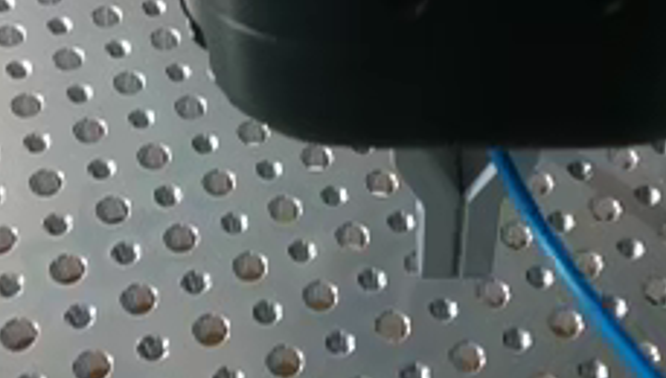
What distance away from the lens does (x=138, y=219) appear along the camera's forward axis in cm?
23.7

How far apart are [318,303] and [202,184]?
4.8 cm

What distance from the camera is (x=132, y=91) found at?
26.6 centimetres

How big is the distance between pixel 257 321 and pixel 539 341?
0.234ft

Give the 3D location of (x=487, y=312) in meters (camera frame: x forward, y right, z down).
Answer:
(0.224, 0.040, 0.032)

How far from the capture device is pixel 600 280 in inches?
9.08

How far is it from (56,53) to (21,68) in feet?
0.035

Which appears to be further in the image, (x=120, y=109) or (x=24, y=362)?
(x=120, y=109)

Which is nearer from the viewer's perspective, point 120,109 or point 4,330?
point 4,330

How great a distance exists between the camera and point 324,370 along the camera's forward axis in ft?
0.701

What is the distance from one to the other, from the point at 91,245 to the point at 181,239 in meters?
0.023

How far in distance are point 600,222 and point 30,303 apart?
151mm

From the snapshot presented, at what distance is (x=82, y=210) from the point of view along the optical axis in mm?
238

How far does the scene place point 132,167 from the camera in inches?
9.70

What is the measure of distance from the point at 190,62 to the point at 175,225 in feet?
0.189

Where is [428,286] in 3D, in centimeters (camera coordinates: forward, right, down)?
(22.8, 2.5, 2.5)

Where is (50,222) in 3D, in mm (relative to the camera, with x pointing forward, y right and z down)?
(237, -74, 9)

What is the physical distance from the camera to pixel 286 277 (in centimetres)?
22.8

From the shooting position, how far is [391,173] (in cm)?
24.9

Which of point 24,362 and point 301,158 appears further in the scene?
point 301,158

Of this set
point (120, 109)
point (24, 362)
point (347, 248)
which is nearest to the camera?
point (24, 362)

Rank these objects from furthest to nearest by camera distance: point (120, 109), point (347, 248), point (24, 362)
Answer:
point (120, 109)
point (347, 248)
point (24, 362)

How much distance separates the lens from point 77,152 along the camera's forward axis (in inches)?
9.79
